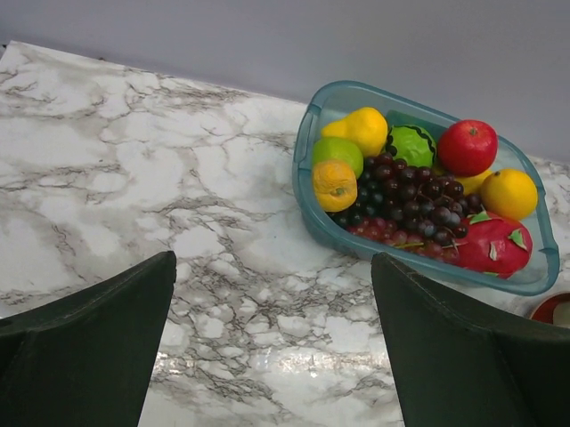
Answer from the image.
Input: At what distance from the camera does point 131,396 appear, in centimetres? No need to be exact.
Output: about 11 cm
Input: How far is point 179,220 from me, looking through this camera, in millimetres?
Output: about 411 mm
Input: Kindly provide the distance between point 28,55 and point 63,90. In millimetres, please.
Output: about 69 mm
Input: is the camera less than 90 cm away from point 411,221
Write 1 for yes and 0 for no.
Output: 1
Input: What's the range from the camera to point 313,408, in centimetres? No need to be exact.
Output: about 37 cm
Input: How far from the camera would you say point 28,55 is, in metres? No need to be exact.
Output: about 0.45 m
